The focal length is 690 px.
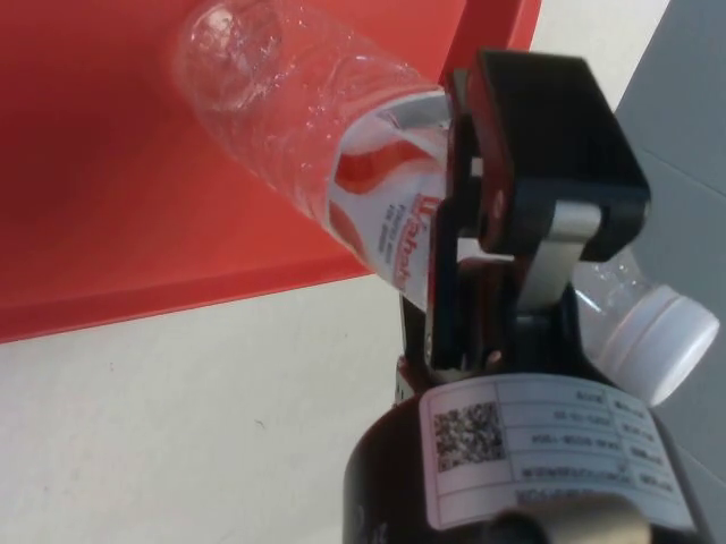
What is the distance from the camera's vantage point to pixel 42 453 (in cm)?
39.4

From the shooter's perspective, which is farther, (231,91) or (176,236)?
(176,236)

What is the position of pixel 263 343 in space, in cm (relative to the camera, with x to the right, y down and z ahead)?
(-6.7, 4.0, 45.8)

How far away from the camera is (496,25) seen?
37.5 centimetres

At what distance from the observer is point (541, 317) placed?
0.448ft

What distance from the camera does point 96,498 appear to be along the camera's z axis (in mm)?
446

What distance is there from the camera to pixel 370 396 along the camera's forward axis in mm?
589

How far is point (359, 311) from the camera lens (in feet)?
1.651

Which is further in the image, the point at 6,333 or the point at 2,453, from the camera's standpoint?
the point at 2,453

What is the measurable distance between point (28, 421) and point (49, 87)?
19.0cm

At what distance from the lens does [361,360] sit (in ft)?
1.790

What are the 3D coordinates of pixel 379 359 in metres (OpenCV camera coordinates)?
(0.012, 0.062, 0.561)

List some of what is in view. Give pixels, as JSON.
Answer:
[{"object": "red-and-white label", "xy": [386, 194]}]

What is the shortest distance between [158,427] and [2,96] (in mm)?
241

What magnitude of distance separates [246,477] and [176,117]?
323 mm

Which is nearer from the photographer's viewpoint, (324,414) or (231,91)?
(231,91)

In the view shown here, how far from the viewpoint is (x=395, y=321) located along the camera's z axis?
0.540 m

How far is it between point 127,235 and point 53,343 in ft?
0.235
